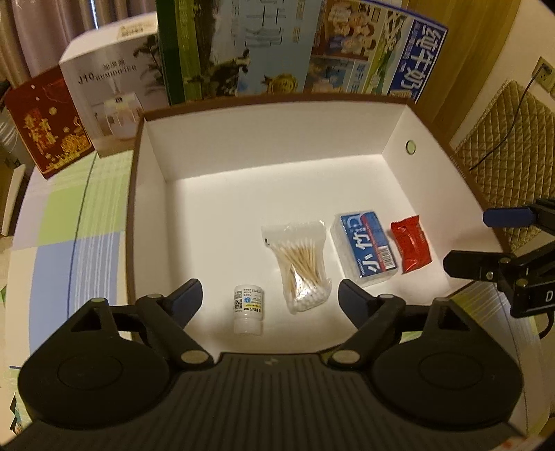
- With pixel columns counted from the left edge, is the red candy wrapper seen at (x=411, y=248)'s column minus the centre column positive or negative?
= positive
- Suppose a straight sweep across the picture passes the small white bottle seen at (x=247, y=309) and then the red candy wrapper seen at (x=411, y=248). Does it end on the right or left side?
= right
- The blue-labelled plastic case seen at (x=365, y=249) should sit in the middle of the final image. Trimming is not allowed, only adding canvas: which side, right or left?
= right
